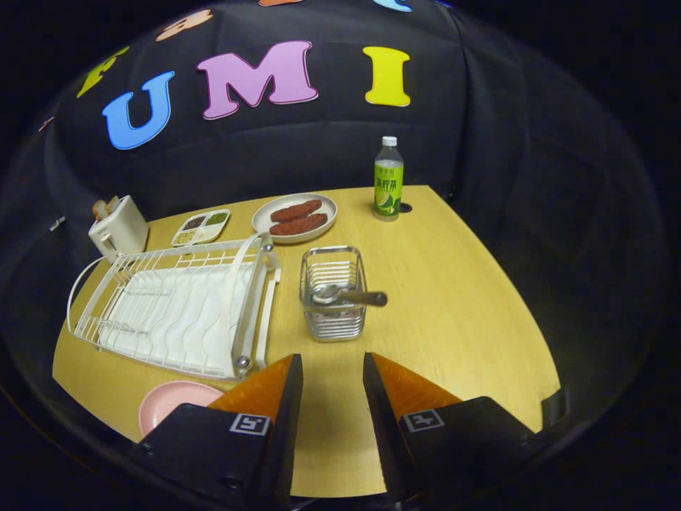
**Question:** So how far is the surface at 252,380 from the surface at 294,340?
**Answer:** 19.2 centimeters.

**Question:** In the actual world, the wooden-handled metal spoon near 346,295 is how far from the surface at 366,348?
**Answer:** 10.4 centimeters.

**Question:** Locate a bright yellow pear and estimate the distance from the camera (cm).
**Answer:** No bright yellow pear in this image.

